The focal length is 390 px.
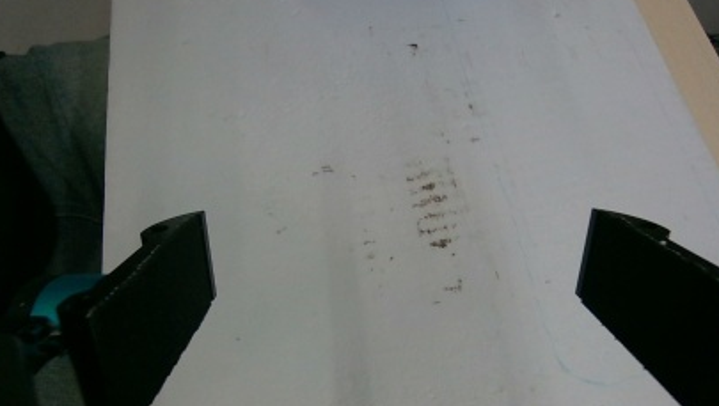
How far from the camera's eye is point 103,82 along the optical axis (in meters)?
0.382

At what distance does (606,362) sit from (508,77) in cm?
24.1

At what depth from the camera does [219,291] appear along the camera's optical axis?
0.262 m

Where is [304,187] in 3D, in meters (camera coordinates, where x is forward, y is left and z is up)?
(0.293, 0.042, 0.012)

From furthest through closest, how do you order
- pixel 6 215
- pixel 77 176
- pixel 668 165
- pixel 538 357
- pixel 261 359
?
pixel 77 176 > pixel 668 165 > pixel 6 215 > pixel 538 357 > pixel 261 359

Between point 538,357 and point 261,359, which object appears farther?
point 538,357

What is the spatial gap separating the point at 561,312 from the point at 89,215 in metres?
0.420

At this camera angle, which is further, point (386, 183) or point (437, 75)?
point (437, 75)

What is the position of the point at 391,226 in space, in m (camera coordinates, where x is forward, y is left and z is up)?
(0.290, -0.024, -0.017)

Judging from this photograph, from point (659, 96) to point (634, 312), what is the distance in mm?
374

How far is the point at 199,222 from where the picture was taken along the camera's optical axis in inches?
3.62

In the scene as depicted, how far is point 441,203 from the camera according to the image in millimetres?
301

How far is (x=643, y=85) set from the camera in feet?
1.183

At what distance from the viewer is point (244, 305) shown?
262 millimetres

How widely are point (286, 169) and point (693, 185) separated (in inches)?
13.48

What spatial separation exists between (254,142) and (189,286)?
22.7 cm

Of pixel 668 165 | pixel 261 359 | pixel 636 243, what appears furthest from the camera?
pixel 668 165

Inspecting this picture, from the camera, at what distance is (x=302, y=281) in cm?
27.1

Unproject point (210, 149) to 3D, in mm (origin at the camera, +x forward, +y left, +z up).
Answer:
(294, 115, 41)

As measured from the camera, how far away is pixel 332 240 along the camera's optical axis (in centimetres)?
28.2

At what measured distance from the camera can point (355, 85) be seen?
0.325m

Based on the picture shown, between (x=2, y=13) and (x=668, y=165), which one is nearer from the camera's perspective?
(x=668, y=165)

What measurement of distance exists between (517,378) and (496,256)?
0.085 m
